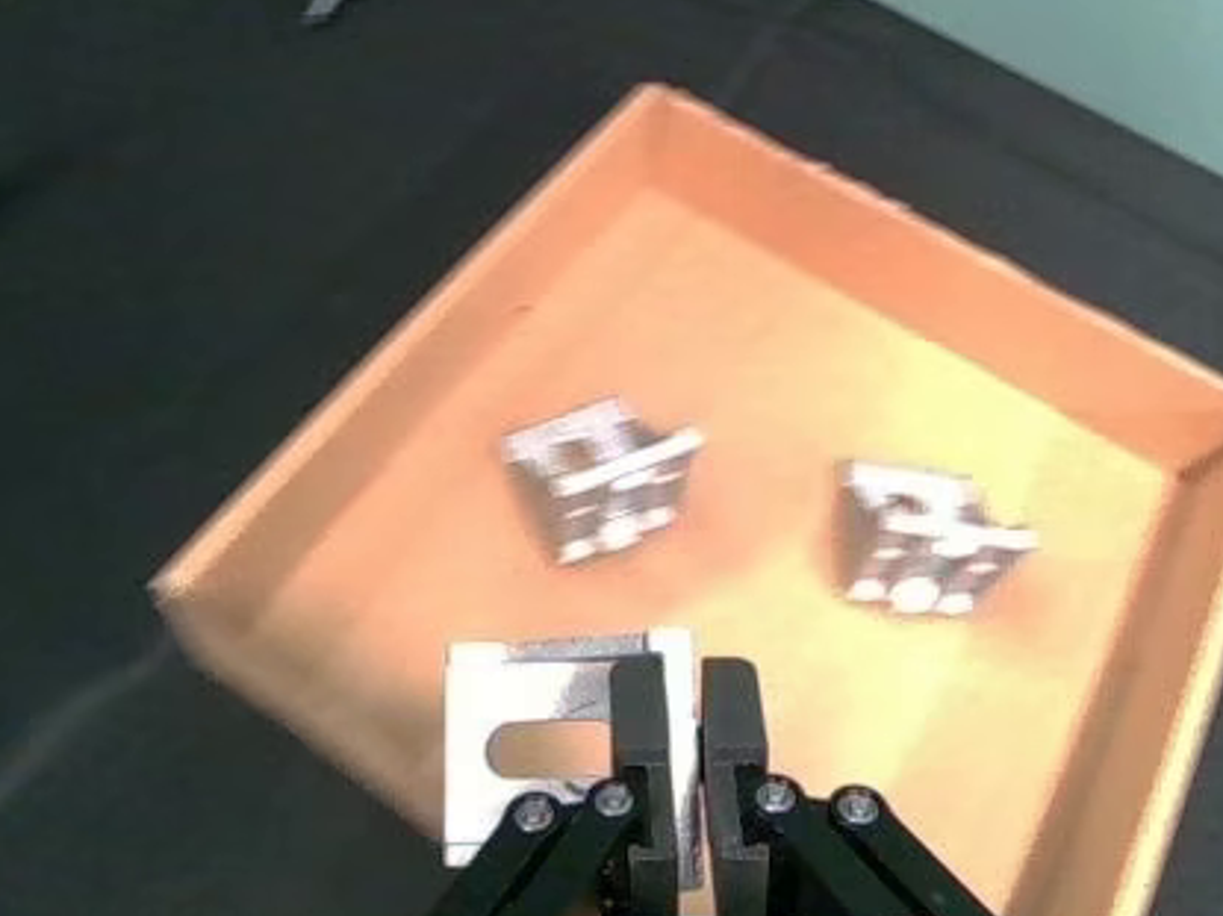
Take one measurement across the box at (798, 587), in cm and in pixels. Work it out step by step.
Real span ≈ 20.3 cm
Opposite edges: (362, 365), (1186, 785)
Span in pixels = √((1186 − 362)² + (785 − 365)²) = 925 px
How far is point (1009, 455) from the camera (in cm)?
33.2
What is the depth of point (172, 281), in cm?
33.8
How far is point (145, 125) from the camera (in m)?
0.37
